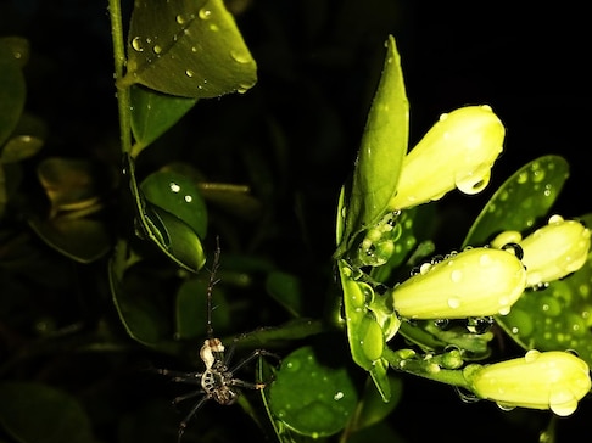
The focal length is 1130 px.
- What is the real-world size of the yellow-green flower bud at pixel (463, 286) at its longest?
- 1.3 centimeters
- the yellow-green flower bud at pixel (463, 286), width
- 0.6 centimeters
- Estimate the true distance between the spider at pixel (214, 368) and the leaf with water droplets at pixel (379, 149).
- 3.9 centimeters
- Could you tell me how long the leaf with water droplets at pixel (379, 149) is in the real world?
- 1.9 centimeters
